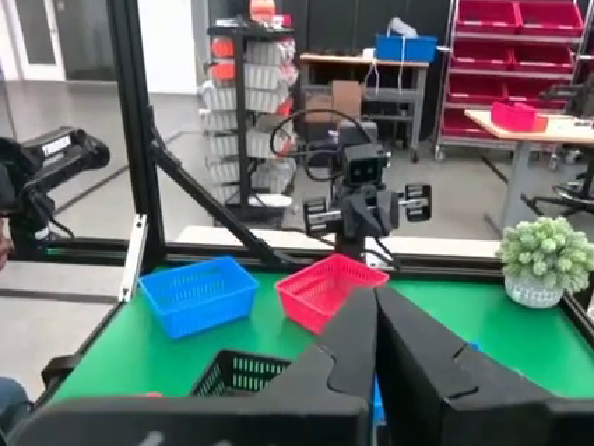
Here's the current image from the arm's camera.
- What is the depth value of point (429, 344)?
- ~2.8 in.
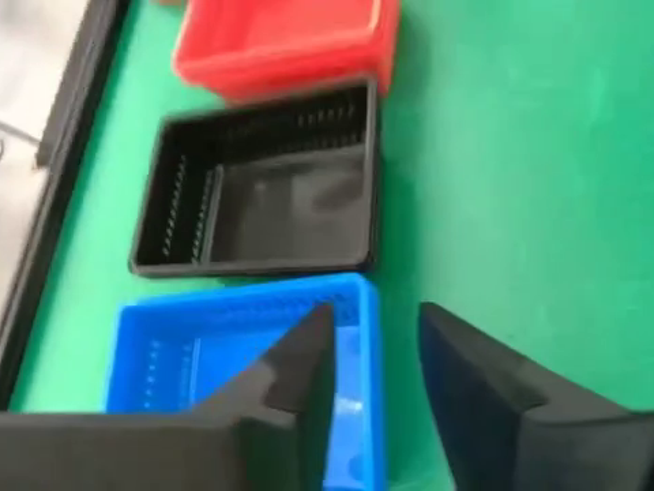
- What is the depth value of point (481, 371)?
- ~2.7 in.
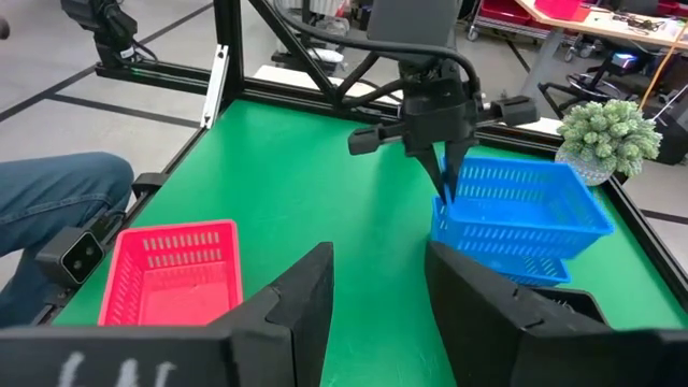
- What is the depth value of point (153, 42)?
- ~116.8 in.
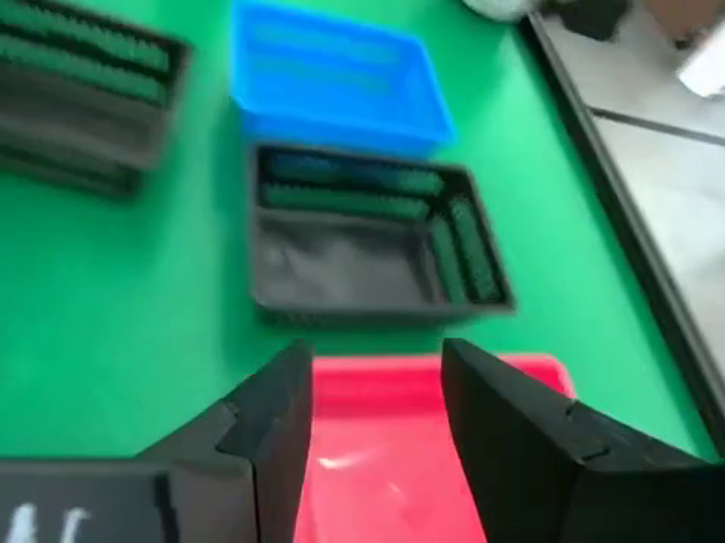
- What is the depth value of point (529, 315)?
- ~14.0 in.
